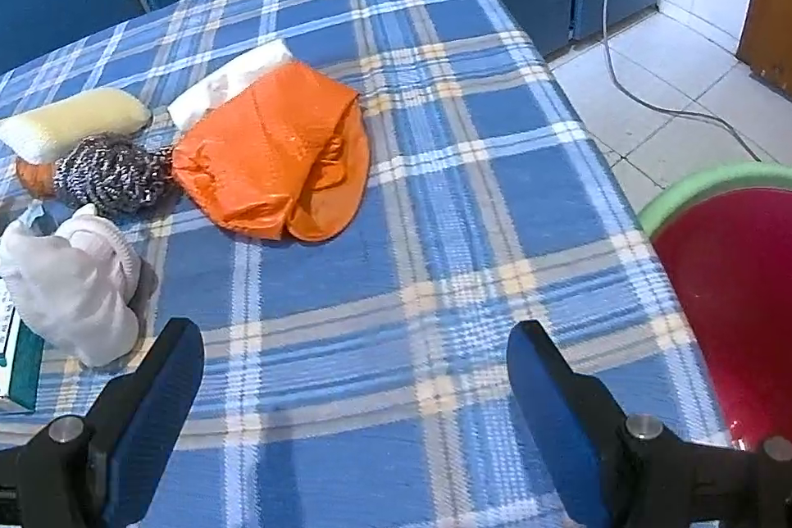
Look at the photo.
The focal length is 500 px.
Measured across, the orange plastic bag located at (274, 160) comes to 0.09 meters.
A string stretched from the orange plastic bag located at (274, 160) to the blue cloth located at (356, 526) would measure 0.15 meters.
The distance between the lens and the orange plastic bag located at (274, 160) is 0.21 meters.
